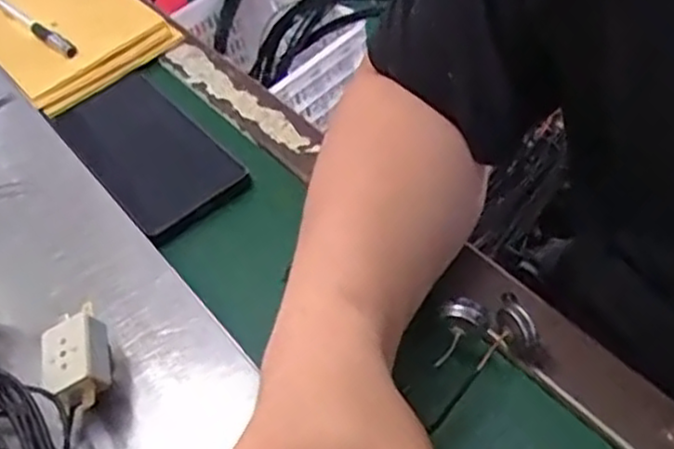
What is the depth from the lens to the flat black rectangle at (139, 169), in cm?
51.8
